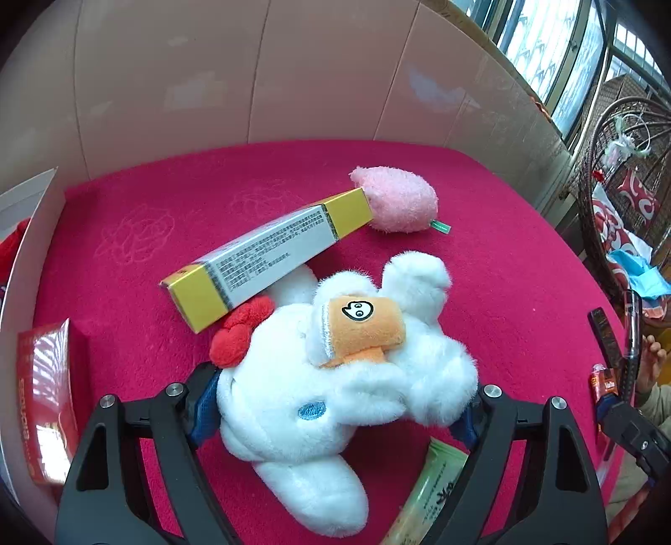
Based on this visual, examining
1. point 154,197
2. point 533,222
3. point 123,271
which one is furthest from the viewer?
point 533,222

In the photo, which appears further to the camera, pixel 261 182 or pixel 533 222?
pixel 533 222

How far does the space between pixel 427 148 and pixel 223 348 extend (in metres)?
0.475

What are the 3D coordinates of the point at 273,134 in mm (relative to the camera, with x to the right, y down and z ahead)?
(-73, -174, 280)

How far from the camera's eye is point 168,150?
0.219 meters

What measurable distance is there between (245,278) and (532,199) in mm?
1896

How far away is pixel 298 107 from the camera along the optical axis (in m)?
0.267

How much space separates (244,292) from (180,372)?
2.42 inches

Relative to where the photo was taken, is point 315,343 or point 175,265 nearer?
point 315,343

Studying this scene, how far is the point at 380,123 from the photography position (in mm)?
346

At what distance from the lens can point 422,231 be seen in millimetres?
233

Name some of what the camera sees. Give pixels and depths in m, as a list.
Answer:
- pink fuzzy toy (396, 199): 0.190 m
- plush toy (336, 390): 0.073 m
- pink-red cloth (503, 268): 0.233 m
- yellow box (269, 256): 0.105 m

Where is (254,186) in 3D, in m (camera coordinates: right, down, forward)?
(-0.071, -0.080, 0.218)

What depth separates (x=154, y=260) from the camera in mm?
144

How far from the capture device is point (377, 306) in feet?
0.282

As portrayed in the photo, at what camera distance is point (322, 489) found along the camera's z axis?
65 millimetres

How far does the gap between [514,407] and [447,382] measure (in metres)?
0.027

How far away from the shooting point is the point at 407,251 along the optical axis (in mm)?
207
